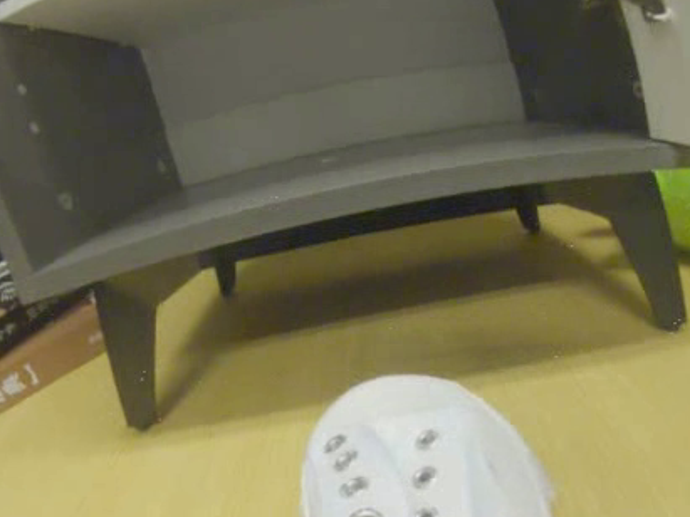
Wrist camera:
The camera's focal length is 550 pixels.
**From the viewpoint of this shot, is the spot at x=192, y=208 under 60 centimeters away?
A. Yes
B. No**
A

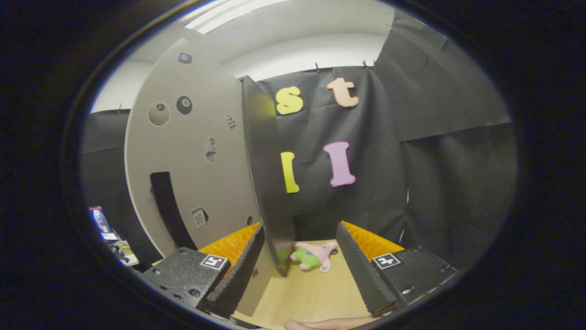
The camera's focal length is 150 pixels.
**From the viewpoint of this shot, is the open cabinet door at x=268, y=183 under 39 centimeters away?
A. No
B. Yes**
A

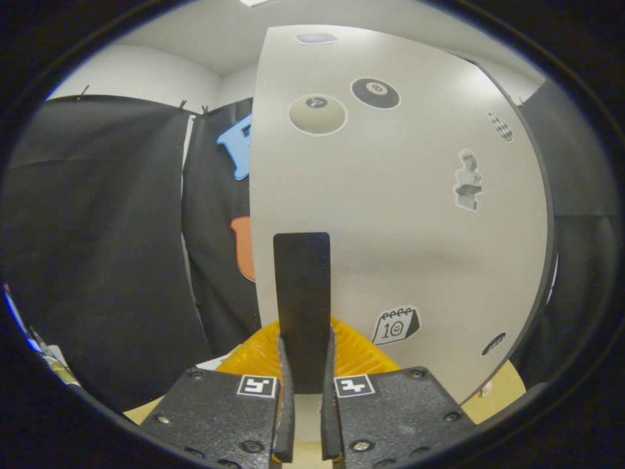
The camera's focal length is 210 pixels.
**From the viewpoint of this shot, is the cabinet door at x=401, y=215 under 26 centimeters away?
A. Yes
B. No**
A

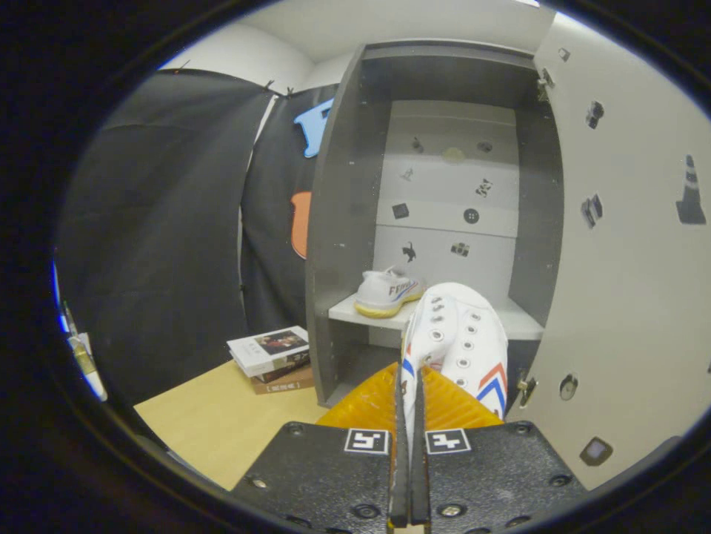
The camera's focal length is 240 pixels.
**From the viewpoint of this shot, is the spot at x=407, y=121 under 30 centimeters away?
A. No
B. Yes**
A

